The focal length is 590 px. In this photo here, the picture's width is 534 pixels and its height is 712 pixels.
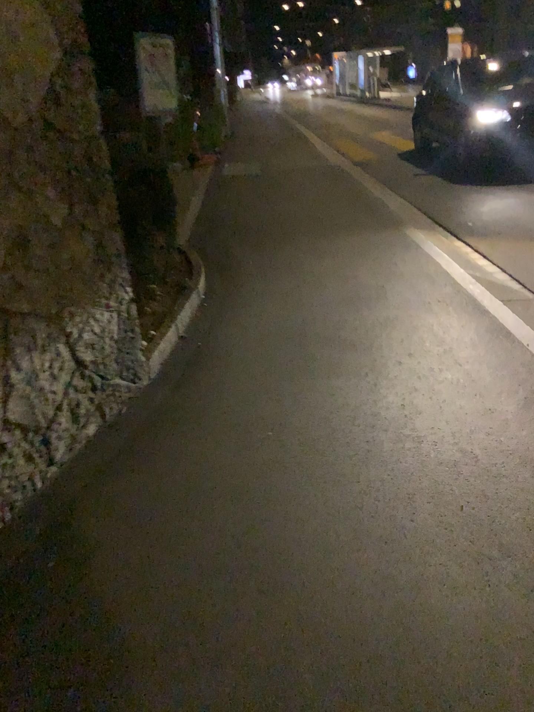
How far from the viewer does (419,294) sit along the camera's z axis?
14.1 ft

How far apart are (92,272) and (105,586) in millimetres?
1341

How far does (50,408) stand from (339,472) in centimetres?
118

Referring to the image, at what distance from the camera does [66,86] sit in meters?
2.35

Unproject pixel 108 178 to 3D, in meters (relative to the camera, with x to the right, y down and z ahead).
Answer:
(-0.73, -0.79, 2.76)

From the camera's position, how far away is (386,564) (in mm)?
1878

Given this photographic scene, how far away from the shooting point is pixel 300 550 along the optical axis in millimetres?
1949

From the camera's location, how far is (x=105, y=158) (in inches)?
107

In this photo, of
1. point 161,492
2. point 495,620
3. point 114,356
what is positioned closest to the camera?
point 495,620

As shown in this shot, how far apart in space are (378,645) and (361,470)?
2.69 feet

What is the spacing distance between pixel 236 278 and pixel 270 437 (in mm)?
2396

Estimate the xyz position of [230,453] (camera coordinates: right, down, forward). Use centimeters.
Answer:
(-15, 44, 249)

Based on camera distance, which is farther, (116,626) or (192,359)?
(192,359)

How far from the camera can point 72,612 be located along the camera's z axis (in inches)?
69.2

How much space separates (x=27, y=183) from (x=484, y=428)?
82.9 inches

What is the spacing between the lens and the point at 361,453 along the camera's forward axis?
246 centimetres

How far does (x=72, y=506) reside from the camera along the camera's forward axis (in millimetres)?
2207

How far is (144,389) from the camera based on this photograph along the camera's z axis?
305cm

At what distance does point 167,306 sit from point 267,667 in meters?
2.79

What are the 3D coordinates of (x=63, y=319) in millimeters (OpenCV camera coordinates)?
(-824, -116, 2422)

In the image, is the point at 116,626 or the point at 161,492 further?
the point at 161,492

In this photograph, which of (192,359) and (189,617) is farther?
(192,359)

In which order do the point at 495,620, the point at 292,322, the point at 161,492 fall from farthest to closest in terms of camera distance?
the point at 292,322
the point at 161,492
the point at 495,620
